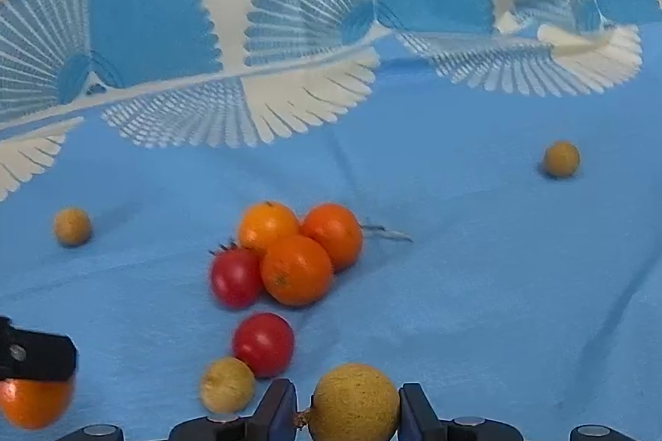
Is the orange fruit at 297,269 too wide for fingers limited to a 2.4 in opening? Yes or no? No
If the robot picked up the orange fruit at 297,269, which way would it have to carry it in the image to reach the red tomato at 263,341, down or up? Down
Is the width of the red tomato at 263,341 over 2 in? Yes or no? No
